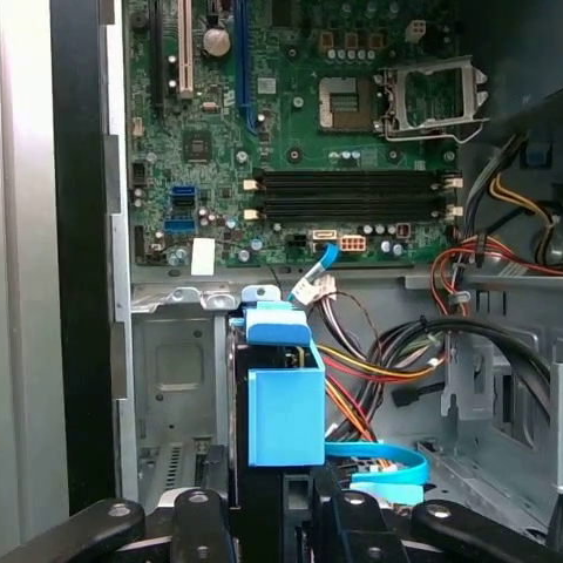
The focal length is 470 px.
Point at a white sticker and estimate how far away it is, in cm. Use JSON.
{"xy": [203, 252], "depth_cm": 28.4}
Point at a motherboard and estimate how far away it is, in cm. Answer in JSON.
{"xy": [293, 122], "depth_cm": 34.4}
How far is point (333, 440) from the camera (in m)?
0.295
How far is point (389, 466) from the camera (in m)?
0.234
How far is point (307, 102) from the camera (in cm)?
34.5
